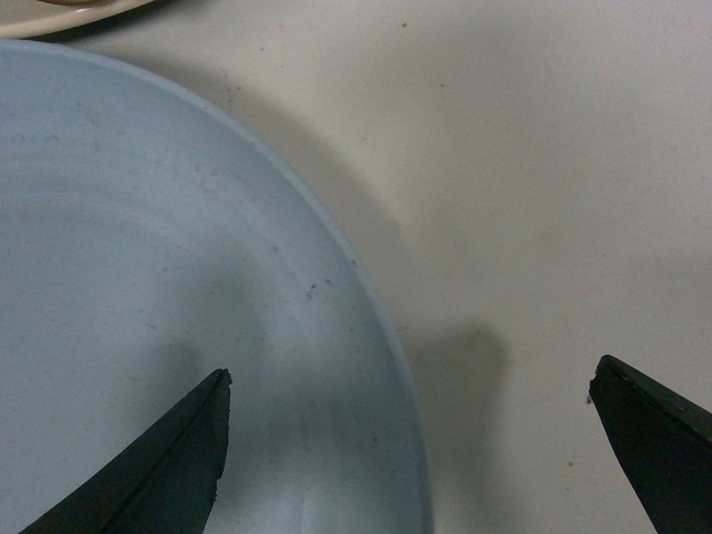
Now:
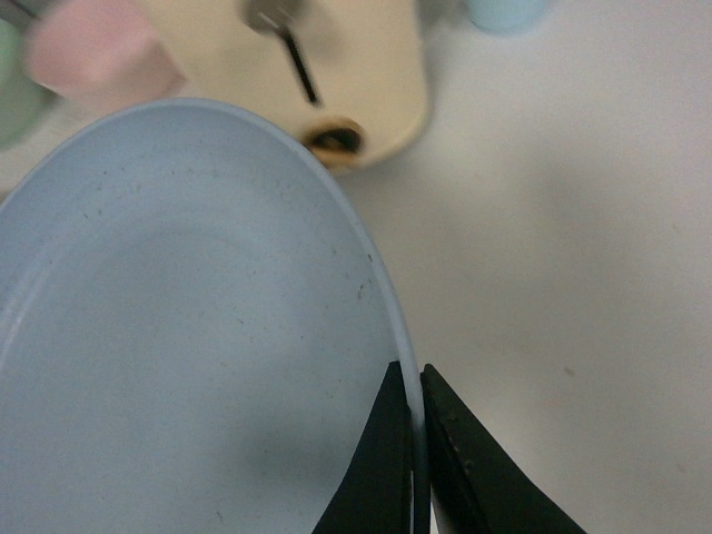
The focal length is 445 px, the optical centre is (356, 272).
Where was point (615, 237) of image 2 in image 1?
[578, 102]
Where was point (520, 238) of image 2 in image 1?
[412, 113]
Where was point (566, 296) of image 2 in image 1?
[501, 219]
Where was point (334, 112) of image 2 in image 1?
out of view
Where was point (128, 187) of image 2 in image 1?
out of view
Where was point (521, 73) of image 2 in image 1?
out of view
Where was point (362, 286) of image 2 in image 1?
moved
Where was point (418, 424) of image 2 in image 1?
on the gripper
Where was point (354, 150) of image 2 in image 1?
out of view
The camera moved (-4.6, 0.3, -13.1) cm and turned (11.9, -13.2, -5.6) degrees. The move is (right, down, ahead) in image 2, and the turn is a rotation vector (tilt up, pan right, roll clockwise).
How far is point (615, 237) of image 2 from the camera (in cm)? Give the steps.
Same point in image 1: (578, 102)
Lens distortion: small
With the camera's turn undone = (578, 102) rotated by (-11.9, 13.2, 5.6) degrees = (721, 213)
Disparity in x = 721 − 615 = 106 px
Pixels from centre = 721 − 356 = 365 px
Depth = (focal length × move right − pixels from centre × move ahead) ÷ disparity = (445 × (-4.6) − 365 × (-13.1)) ÷ 106 = (-2047 − (-4781.5)) ÷ 106 = 2734.5 ÷ 106 = 25.8 cm
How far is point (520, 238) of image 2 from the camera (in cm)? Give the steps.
Same point in image 1: (412, 113)
Lens distortion: small
With the camera's turn undone = (412, 113) rotated by (-11.9, 13.2, 5.6) degrees = (527, 216)
Disparity in y = 216 − 238 = -22 px
Pixels from centre = 216 − 272 = -56 px
Depth = (focal length × move down − pixels from centre × move ahead) ÷ disparity = (445 × 0.3 − (-56) × (-13.1)) ÷ (-22) = (133.5 − 733.6) ÷ (-22) = -600.1 ÷ (-22) = 27.3 cm
